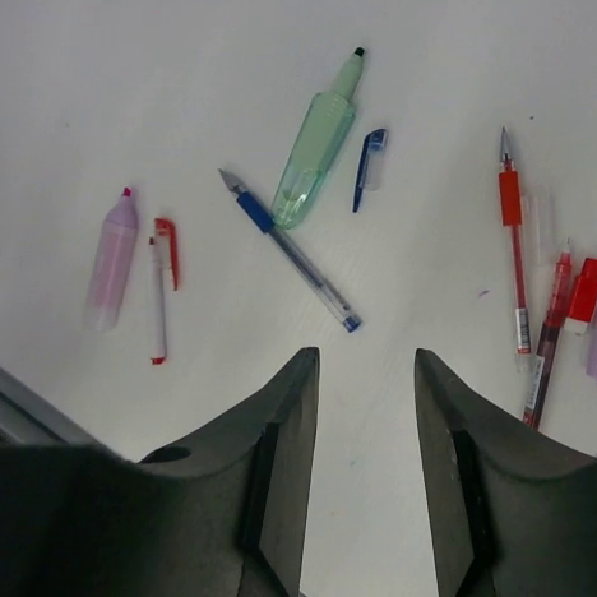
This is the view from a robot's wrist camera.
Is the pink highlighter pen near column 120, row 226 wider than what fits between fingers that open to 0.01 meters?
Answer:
yes
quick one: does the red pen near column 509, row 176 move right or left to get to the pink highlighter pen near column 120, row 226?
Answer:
left
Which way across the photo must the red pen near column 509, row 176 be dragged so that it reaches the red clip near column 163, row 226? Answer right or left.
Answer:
left
